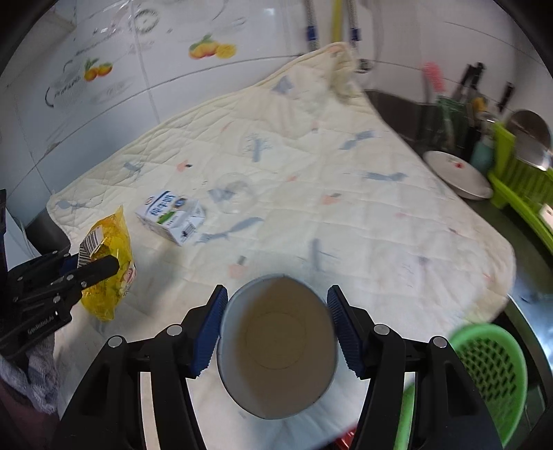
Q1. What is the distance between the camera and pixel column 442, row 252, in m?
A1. 0.227 meters

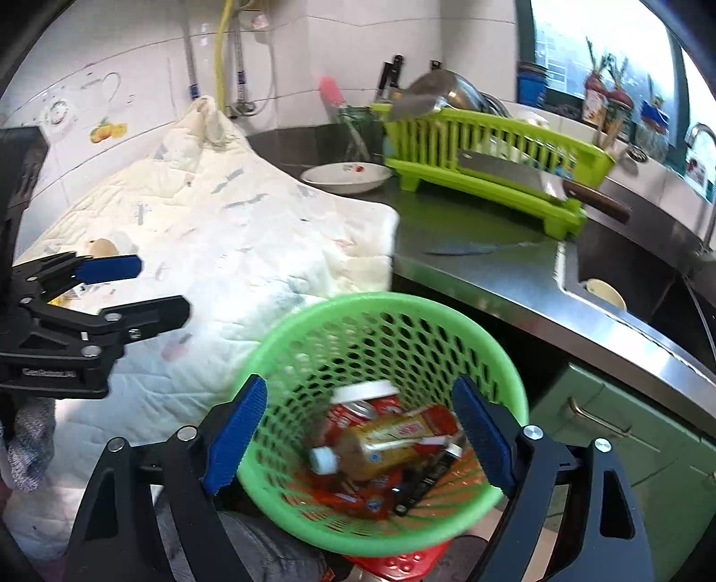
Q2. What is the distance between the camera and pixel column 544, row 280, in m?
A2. 0.291 meters

